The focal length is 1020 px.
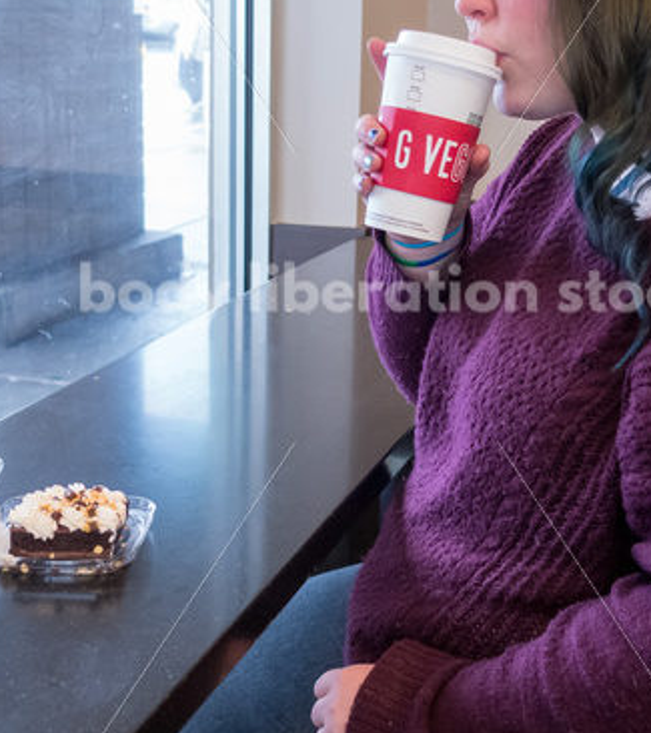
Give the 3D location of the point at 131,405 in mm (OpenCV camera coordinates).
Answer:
(-201, 39, 1085)

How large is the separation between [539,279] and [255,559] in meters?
0.30

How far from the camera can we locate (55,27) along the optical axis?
48.6 inches

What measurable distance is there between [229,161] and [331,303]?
432mm

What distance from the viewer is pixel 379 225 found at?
800 mm

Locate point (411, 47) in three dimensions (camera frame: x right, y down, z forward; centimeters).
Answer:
(6, -23, 74)

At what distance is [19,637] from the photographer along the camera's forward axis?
0.67 meters

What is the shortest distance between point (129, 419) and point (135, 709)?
484 mm

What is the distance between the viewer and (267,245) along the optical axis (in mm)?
1812

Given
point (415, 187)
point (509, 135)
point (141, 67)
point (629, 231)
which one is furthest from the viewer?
point (509, 135)

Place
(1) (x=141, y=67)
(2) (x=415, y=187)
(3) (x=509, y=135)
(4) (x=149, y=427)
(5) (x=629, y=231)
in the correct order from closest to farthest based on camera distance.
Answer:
(5) (x=629, y=231) → (2) (x=415, y=187) → (4) (x=149, y=427) → (1) (x=141, y=67) → (3) (x=509, y=135)

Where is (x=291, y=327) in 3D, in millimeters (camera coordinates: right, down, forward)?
(-46, -54, 1395)

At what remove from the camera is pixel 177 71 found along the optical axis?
156 cm

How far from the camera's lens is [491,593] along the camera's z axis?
28.0 inches

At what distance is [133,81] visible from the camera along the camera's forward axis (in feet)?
4.76

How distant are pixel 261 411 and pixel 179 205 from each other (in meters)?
0.70

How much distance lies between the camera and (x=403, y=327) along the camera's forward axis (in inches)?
37.0

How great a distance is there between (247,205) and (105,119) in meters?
0.45

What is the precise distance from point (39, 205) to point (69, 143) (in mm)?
95

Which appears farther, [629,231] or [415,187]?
[415,187]

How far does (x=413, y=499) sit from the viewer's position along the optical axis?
82 centimetres

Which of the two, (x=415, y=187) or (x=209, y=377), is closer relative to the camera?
(x=415, y=187)
